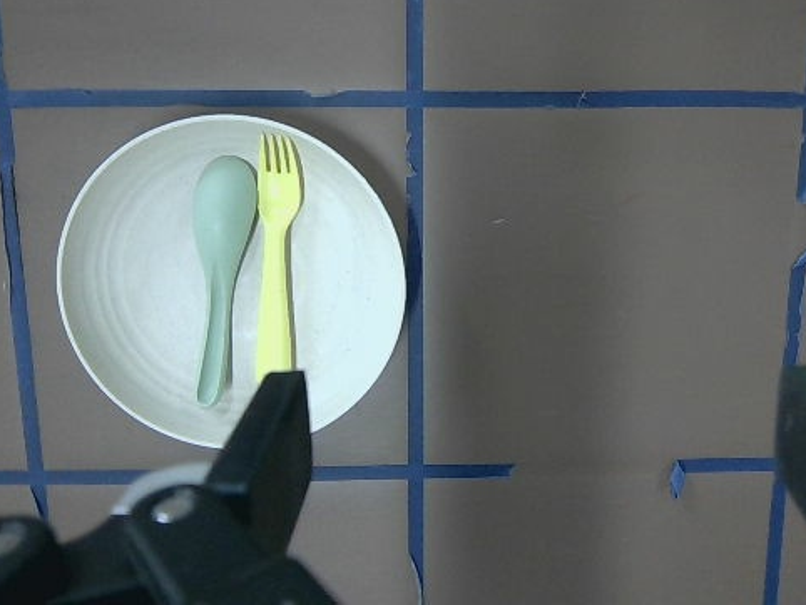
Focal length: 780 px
how far from the grey-green spoon at <218, 273> are the gripper tips right now
Use centimeters. Format: JSON -> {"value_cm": 34.2}
Determine how far the end effector tips are from the yellow fork at <275, 256>. Use centimeters. Format: JSON -> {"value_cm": 32.6}
